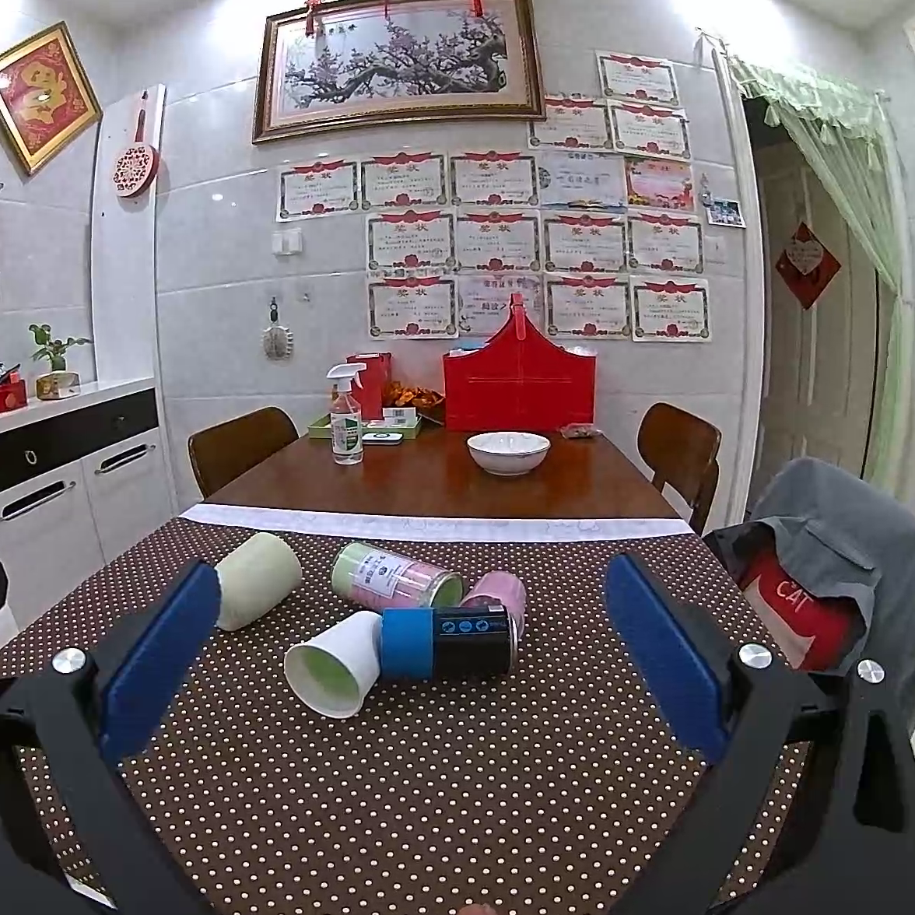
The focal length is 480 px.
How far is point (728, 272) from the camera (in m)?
1.276
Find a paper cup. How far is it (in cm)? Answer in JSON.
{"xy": [333, 688], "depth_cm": 36.3}
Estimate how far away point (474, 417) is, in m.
1.322
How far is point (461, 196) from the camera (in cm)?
137.6
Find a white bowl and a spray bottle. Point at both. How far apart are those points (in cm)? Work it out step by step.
White bowl: pixel (489, 453), depth ≈ 92.4 cm
Spray bottle: pixel (346, 415), depth ≈ 104.1 cm
Offset in the image plane ≈ 30.1 cm
Depth offset = 104.1 − 92.4 = 11.7 cm
Total distance = √(offset in the image plane² + depth offset²) = √(30.1² + 11.7²) = 32.3 cm
